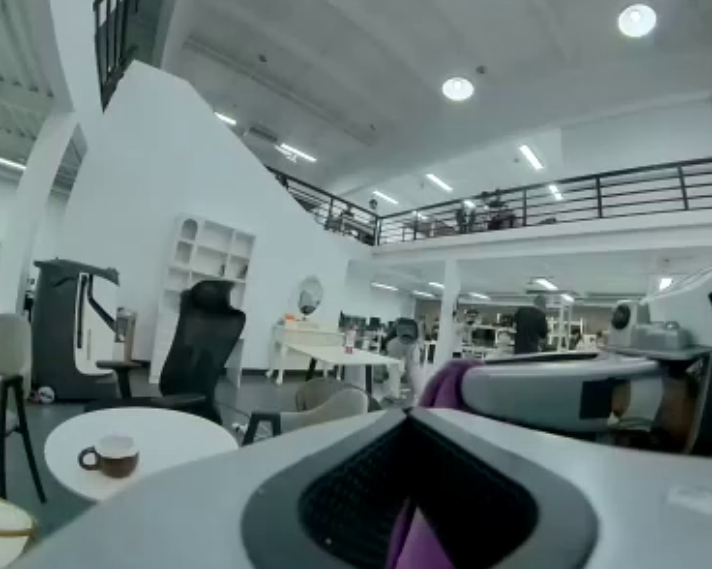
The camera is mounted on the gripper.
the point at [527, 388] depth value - 12 cm
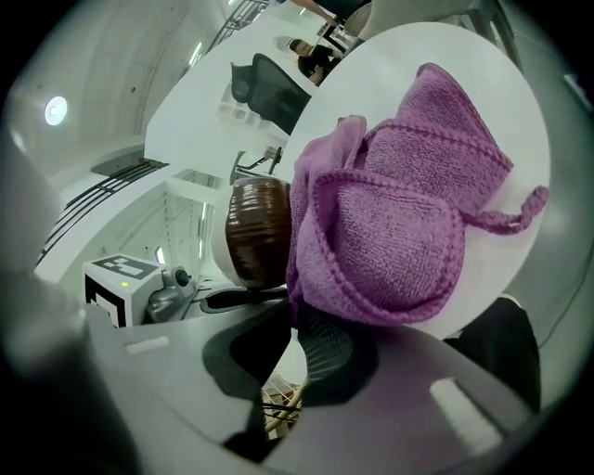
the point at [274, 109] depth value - 80 cm
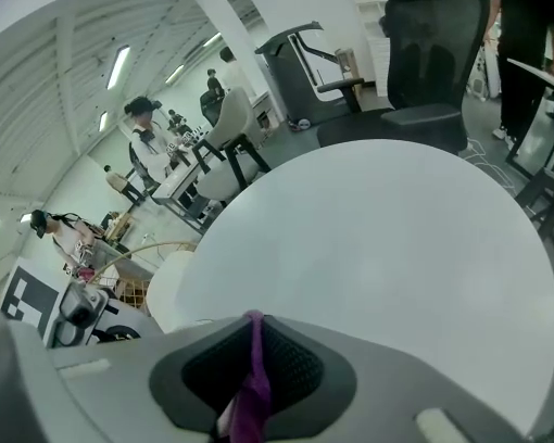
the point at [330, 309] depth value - 14 cm
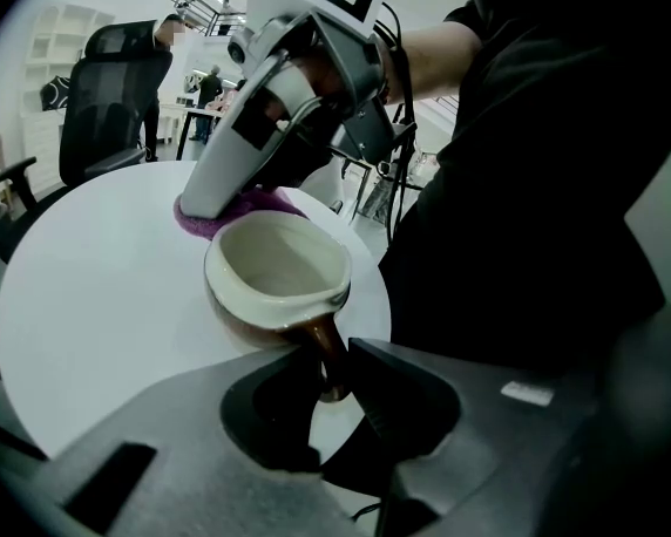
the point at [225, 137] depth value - 6 cm
